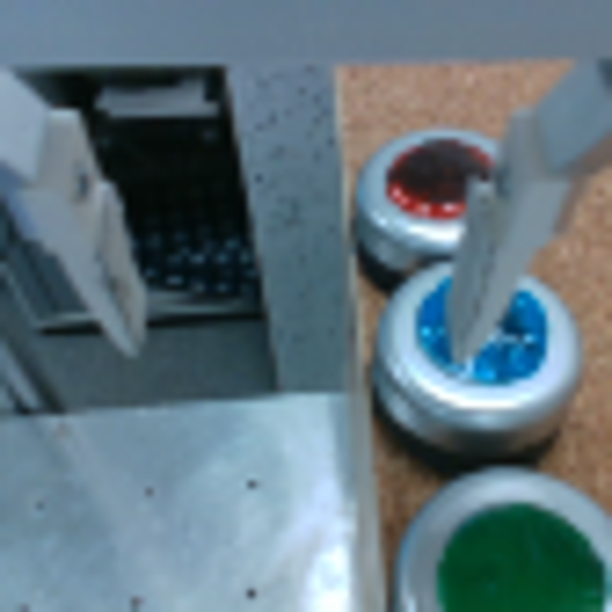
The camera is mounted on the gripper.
How far off is the spot at 382,76 from whoever took this picture (cm)? Round it. Number only.
41
Estimate the distance that separates the spot at 200,214 and the spot at 382,76. Report lengths in cm. Round it. Number only.
160
The spot at 200,214 is it farther from camera than the spot at 557,69? Answer yes or no.
yes
Say how far the spot at 134,571 is from the spot at 557,69. Report lengths in cm. Round it. Number only.
55
Please tell me whether the spot at 98,389 or the spot at 353,156 is farther from the camera.
spot at 98,389
Depth estimate for the spot at 47,404, please. Report lengths in cm. Round it. Number only.
85
How far does the camera sit from the spot at 134,571 (cm)? Round it. Number only.
69
